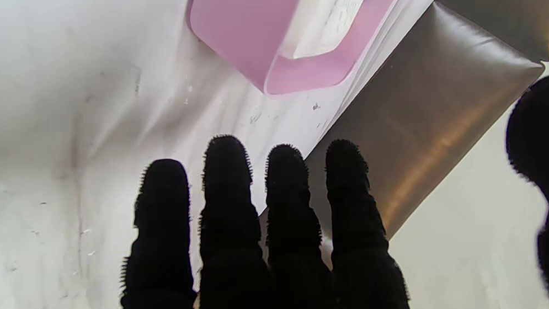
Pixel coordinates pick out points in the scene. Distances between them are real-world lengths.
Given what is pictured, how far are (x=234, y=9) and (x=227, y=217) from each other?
0.101 meters

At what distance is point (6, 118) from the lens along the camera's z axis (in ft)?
0.445

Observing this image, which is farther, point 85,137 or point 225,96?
point 225,96

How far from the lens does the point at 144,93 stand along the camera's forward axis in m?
0.179

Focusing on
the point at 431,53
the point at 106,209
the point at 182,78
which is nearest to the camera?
the point at 182,78

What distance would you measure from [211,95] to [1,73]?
118mm

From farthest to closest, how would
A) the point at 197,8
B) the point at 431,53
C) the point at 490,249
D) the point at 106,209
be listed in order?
the point at 431,53 > the point at 490,249 > the point at 106,209 > the point at 197,8

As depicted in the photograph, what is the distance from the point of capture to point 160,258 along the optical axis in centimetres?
8.7

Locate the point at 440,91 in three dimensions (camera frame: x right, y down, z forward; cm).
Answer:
(26.1, -9.8, 45.3)

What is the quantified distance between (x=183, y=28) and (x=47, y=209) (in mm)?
131

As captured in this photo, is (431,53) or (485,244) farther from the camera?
(431,53)

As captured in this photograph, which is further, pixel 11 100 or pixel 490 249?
pixel 490 249

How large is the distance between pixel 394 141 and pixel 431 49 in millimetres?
161

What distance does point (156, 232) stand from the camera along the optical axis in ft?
0.300

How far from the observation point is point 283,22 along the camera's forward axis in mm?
128

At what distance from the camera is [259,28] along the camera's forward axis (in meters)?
0.137

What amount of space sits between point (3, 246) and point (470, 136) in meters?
0.518

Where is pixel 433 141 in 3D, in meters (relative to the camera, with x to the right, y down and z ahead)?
(0.245, -0.020, 0.447)

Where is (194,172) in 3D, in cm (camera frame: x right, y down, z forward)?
(-7.1, 1.6, 27.5)

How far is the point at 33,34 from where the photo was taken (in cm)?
12.3

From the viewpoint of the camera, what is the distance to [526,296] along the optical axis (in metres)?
0.374

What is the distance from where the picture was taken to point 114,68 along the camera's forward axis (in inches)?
6.14

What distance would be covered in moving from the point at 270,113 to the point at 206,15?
0.161 metres
